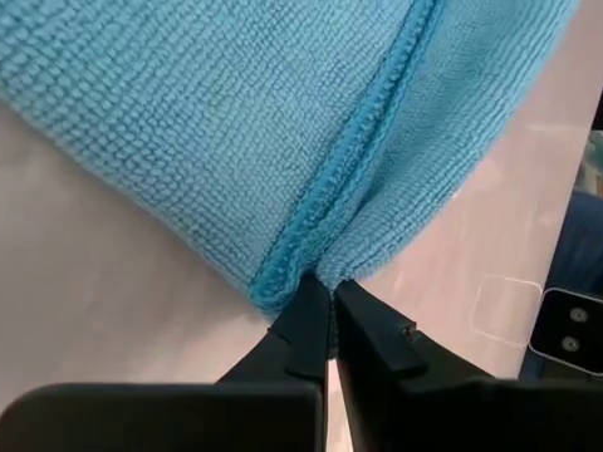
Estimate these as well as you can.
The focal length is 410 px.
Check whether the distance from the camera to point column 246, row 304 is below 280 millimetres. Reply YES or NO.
YES
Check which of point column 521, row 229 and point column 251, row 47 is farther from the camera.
point column 521, row 229
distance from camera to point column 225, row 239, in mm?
103 millimetres
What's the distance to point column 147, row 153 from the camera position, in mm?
87 millimetres
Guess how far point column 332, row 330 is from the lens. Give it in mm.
86 millimetres
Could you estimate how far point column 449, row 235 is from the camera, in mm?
178 millimetres
